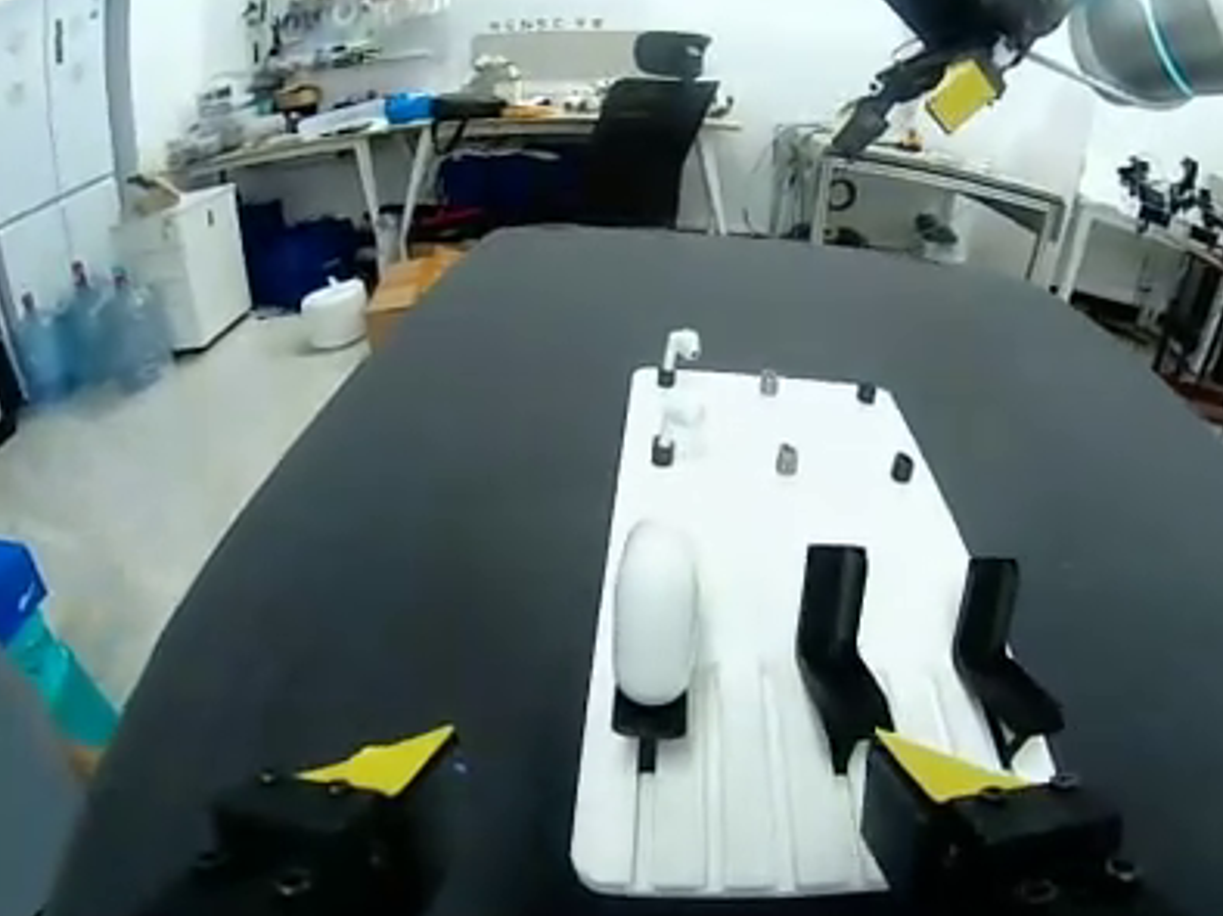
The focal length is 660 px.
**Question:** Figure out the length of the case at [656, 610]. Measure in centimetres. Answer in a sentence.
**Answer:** In real life, the case at [656, 610] is about 5.2 cm long.

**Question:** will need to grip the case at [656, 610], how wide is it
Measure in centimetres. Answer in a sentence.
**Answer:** Width-wise, the case at [656, 610] comes in at 2.2 cm.

